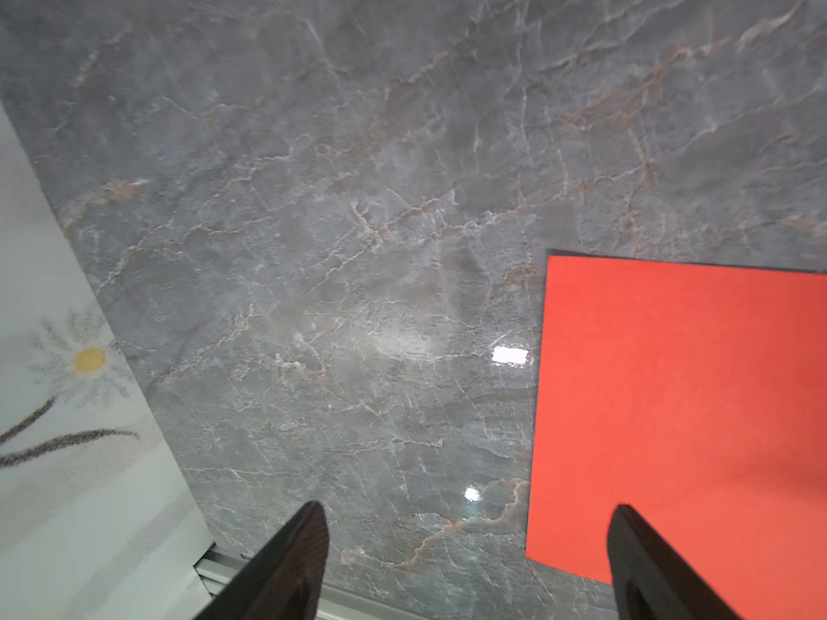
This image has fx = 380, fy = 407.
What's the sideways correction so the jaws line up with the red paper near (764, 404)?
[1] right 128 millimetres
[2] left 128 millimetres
1
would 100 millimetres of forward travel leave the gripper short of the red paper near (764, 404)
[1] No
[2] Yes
1
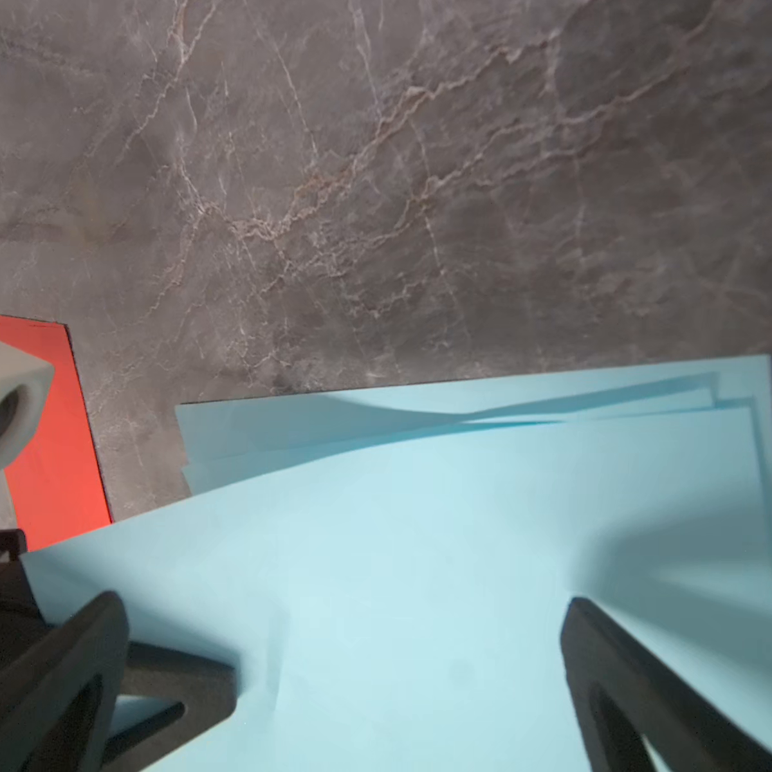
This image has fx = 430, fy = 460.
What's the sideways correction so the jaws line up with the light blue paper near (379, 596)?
Right 12 millimetres
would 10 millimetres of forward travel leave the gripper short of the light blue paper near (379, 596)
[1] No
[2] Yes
2
